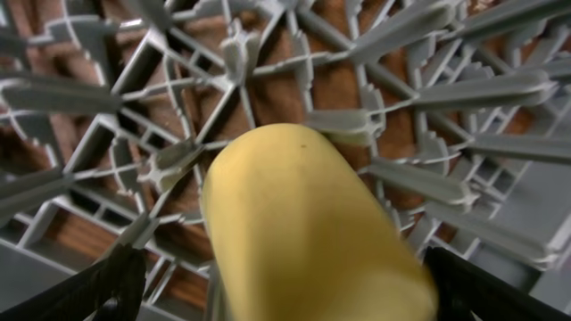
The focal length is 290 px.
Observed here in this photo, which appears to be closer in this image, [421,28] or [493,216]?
[421,28]

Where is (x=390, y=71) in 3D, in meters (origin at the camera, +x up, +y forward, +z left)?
(0.059, 0.189, -0.068)

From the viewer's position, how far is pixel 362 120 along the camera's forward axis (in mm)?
103

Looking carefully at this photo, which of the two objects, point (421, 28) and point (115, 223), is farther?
point (115, 223)

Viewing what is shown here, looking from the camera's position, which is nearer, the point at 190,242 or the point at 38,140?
the point at 38,140

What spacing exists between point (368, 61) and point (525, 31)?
0.105 m

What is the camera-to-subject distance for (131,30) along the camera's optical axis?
0.159m

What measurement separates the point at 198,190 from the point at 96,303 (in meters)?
0.107

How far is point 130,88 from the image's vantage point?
0.161m

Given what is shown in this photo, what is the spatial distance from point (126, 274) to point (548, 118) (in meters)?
0.278

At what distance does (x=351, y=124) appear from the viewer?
107 mm

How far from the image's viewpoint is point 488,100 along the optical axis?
0.434 ft

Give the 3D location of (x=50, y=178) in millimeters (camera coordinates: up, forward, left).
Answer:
(-9, 146, 120)

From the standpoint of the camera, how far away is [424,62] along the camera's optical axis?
6.90 inches

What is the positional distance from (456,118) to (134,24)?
0.683ft

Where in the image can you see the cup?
[303, 224]

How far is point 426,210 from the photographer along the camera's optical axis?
197 millimetres

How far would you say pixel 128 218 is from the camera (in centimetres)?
17.1
